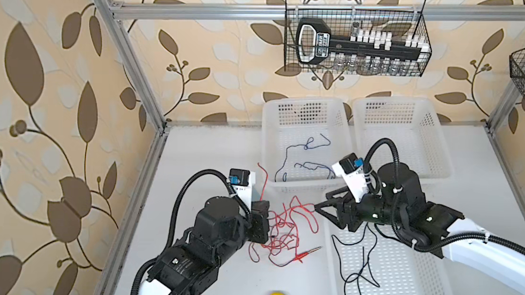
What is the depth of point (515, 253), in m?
0.496
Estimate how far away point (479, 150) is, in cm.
119.7
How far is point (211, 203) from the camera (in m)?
0.562
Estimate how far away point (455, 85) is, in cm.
113.0
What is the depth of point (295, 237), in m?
0.940
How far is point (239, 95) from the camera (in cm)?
116.7
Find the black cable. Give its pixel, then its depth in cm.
(365, 260), 90.6 cm
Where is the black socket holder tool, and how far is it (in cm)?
(314, 41), 85.1 cm
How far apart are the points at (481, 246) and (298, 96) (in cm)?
77.7
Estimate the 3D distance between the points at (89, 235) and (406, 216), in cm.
77.6
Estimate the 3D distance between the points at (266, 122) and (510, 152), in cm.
83.3
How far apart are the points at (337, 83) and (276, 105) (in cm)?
21.4
